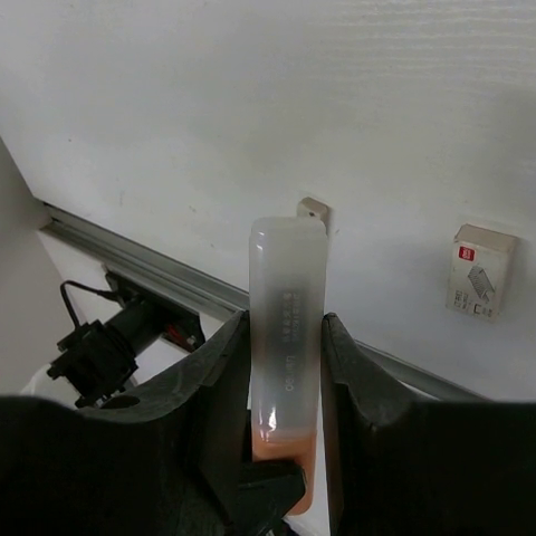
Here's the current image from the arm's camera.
For the white eraser @ (484, 251), is its width over 0.06 m?

no

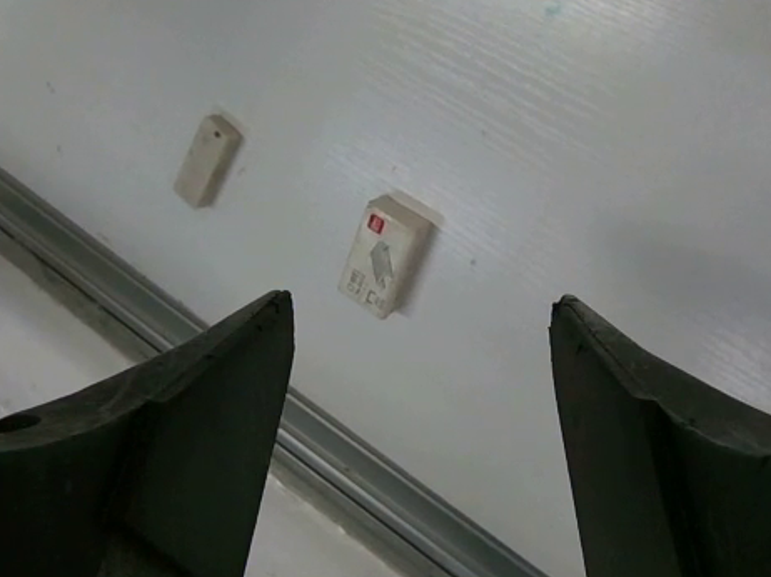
For the beige eraser @ (217, 140), is its width over 0.05 m?

no

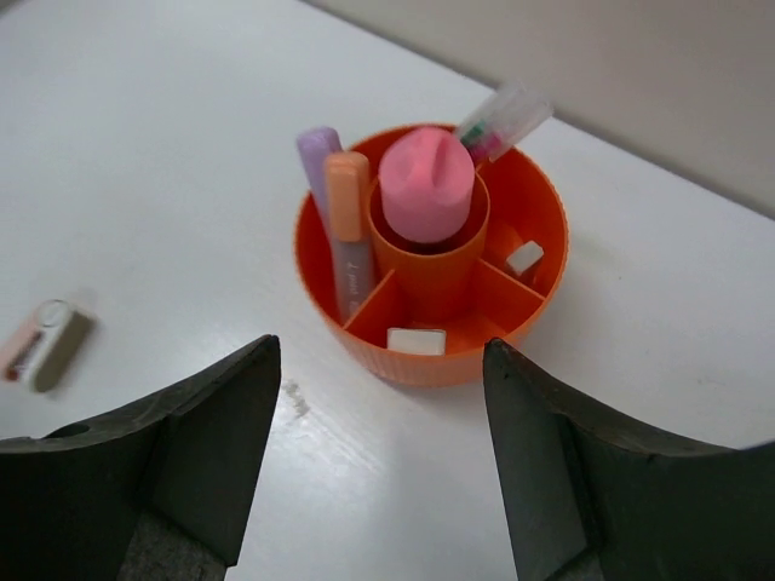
For the pink glue-stick @ (426, 168), is its width over 0.07 m?

no

